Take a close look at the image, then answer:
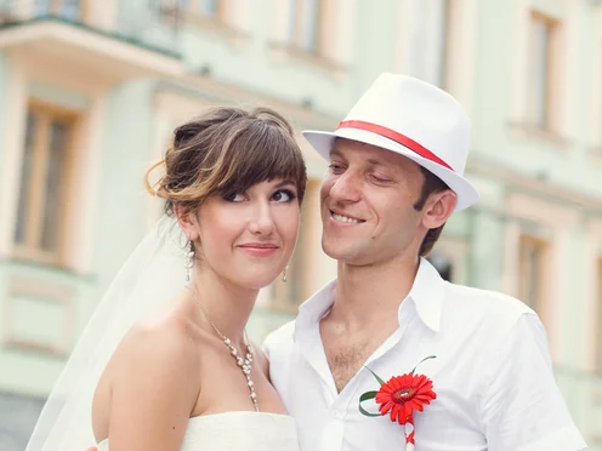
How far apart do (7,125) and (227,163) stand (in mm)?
11070

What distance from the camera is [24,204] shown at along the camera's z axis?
1562 centimetres

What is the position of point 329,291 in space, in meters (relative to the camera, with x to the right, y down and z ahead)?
(0.09, 0.21, 5.04)

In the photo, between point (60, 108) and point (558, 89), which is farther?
point (558, 89)

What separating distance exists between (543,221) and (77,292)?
8918mm

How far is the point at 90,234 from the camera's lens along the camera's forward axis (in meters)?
15.9

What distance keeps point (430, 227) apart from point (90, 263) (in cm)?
1117

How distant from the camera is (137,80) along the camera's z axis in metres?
16.5

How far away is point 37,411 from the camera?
15145 mm

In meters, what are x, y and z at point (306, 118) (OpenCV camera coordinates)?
(0.06, -1.28, 18.61)

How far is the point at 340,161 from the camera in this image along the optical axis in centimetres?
491

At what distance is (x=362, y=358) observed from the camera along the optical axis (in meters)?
4.77

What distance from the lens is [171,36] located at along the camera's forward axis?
16.5 meters

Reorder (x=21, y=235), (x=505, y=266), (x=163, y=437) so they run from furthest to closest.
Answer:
(x=505, y=266), (x=21, y=235), (x=163, y=437)

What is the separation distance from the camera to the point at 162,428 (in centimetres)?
425

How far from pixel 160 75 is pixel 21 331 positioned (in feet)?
9.87

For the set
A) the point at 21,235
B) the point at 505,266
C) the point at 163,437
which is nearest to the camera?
the point at 163,437

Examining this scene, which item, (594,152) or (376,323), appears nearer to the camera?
(376,323)

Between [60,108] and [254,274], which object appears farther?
[60,108]

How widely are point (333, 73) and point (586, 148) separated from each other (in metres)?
5.82

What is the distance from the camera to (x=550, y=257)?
22593 mm

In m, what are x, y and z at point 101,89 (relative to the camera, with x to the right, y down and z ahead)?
(-2.04, -1.39, 16.00)

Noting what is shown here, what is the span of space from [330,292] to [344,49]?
14.3 meters
